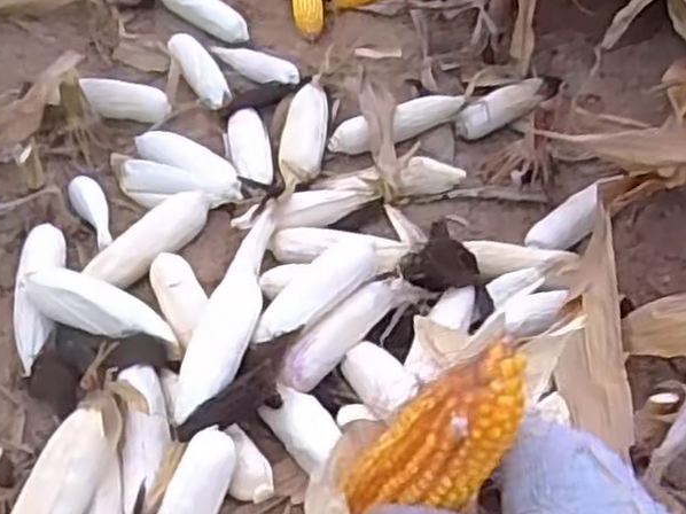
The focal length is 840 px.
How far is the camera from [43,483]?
79.6 cm

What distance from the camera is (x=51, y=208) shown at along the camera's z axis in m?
1.100

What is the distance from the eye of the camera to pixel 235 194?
1.152 meters

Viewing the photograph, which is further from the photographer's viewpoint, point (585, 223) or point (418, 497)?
point (585, 223)

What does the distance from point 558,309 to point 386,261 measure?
0.219 metres

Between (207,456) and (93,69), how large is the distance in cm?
83.7

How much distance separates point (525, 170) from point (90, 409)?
708mm

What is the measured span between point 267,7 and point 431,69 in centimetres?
33.9

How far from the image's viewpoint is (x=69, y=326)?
38.08 inches

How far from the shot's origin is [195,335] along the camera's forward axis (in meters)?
0.937

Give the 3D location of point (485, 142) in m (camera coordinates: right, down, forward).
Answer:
(0.227, -0.181, 1.345)

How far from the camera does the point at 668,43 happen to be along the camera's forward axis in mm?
1399

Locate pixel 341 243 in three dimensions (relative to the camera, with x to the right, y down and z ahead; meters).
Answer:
(-0.002, -0.016, 1.013)

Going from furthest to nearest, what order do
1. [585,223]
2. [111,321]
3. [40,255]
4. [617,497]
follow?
[585,223] > [40,255] > [111,321] > [617,497]

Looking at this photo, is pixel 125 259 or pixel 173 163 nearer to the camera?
pixel 125 259

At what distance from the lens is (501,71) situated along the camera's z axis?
1399 millimetres

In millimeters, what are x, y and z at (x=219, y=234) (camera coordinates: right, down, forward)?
(-166, -30, 1131)

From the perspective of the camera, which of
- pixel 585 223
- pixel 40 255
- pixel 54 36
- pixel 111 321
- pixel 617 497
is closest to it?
pixel 617 497

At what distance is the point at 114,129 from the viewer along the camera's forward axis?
52.09 inches

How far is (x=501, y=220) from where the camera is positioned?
4.008 feet

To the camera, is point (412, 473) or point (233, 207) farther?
point (233, 207)

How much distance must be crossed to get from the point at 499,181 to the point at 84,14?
0.791 metres

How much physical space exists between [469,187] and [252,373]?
0.498 m
